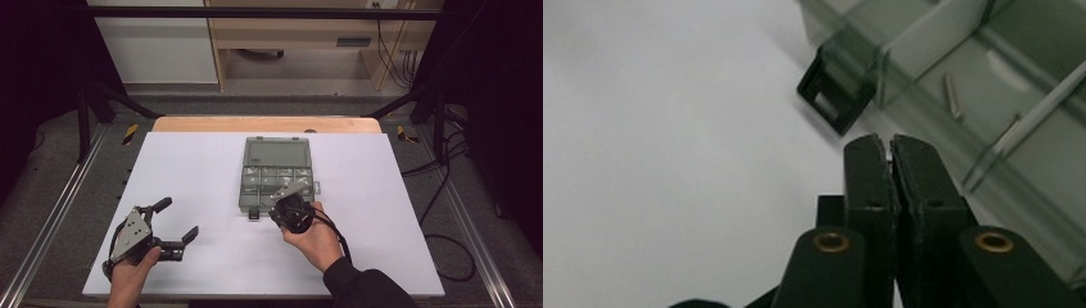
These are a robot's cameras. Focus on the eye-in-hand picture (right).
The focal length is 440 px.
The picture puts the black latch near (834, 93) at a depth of 16.4 cm.
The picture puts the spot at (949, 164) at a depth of 15.7 cm.
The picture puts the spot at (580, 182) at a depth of 18.1 cm.
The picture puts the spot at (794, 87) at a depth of 18.8 cm.
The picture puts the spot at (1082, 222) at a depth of 15.3 cm.
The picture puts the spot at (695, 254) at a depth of 16.5 cm.
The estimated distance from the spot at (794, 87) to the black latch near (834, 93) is 2.9 cm.
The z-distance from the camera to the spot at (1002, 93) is 17.5 cm.
